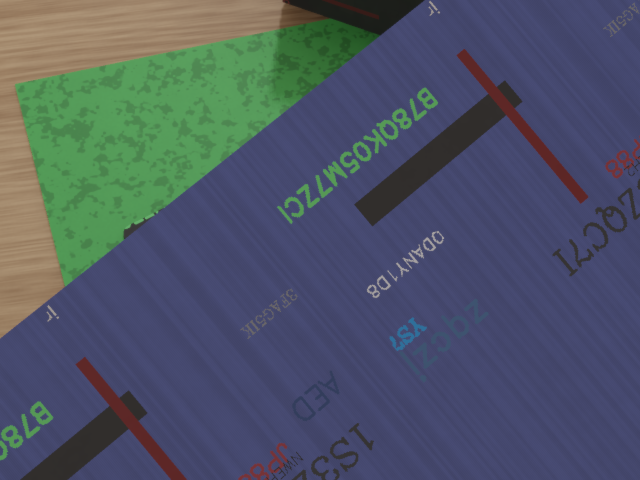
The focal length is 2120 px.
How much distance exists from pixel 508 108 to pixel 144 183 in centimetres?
21.5

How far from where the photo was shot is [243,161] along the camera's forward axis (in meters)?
0.384

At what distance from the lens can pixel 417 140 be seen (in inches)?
15.41

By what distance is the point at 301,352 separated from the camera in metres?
0.379

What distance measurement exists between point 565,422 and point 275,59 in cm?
25.4

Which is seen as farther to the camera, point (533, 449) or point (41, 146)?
point (41, 146)

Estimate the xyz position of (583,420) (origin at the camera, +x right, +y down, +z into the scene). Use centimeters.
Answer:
(4.8, 3.3, 38.7)

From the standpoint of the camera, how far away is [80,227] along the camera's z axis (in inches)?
23.07

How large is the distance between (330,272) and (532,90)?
5.3 cm

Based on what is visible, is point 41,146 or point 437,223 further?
point 41,146

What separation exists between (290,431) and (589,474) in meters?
0.056

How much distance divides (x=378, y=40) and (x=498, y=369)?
0.065m

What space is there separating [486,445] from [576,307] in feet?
0.103

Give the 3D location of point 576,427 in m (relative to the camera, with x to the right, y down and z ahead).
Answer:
(0.047, 0.034, 0.387)

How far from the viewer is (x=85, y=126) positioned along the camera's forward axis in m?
0.605

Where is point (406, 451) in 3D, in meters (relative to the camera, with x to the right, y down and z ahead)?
(0.015, 0.038, 0.379)

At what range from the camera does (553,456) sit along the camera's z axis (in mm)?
385

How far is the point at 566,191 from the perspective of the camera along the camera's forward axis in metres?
0.396

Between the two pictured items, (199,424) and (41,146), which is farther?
(41,146)

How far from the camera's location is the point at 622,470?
0.387m

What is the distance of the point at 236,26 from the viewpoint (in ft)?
2.052
